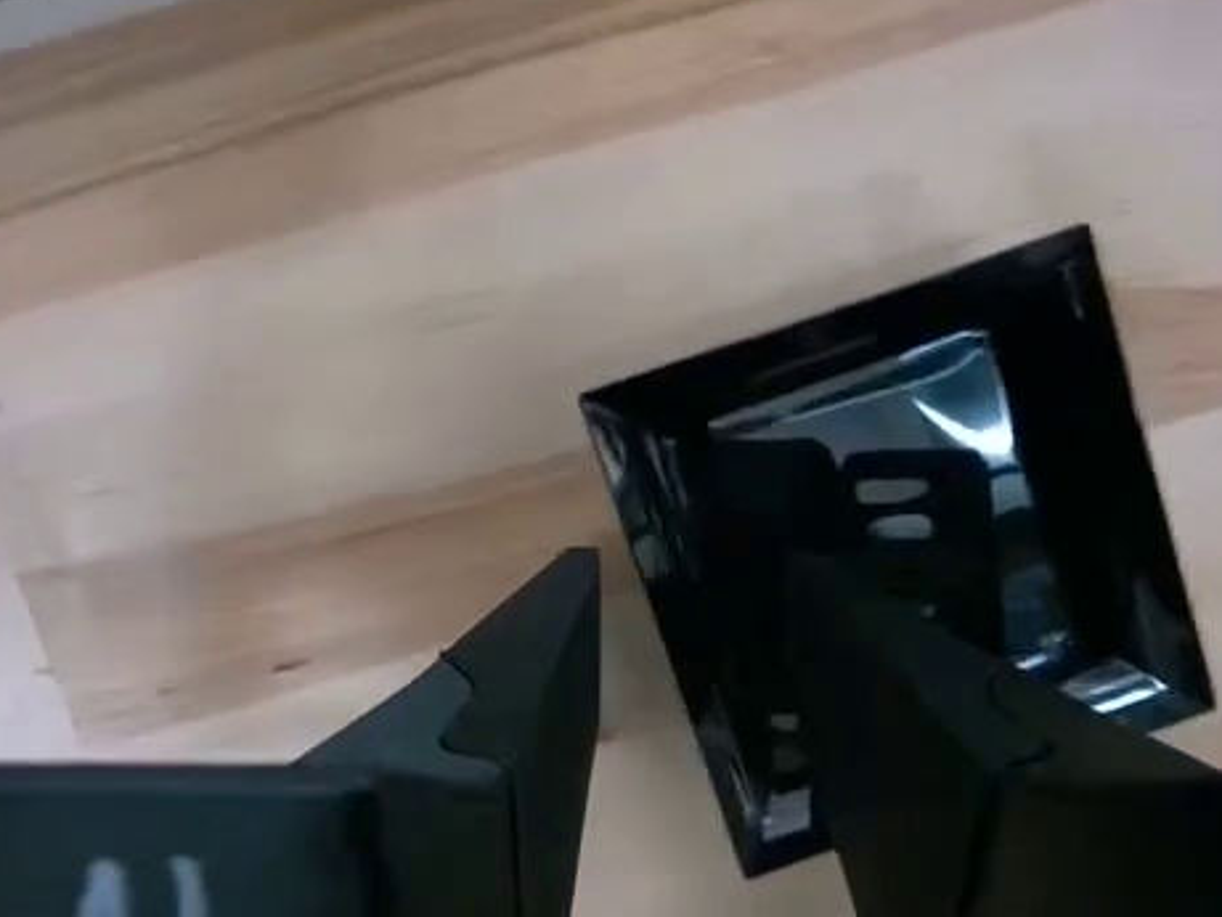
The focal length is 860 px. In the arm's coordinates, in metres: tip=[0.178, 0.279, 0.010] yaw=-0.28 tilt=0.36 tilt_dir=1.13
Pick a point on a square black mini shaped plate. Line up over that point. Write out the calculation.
Square black mini shaped plate: pixel (902, 438)
Spot straight below the gripper: (707, 596)
Error right in the picture ≈ 0.021 m
Error up in the picture ≈ 0.020 m
Picture right, in the arm's axes = (cos(yaw), sin(yaw)) = (cos(-0.28), sin(-0.28)) = (0.961, -0.276)
Picture up, in the arm's axes = (-sin(yaw), cos(yaw)) = (0.276, 0.961)
Move = error right * picture right + error up * picture up = 0.021 * (0.961, -0.276) + 0.020 * (0.276, 0.961) = (0.026, 0.013) m
New position = tip + move = (0.178, 0.279) + (0.026, 0.013) = (0.204, 0.292) m
Length of the move = sqrt(0.026^2 + 0.013^2) = 0.029 m
Lined up already (within 0.02 m)? 0.029 >= 0.02, so no
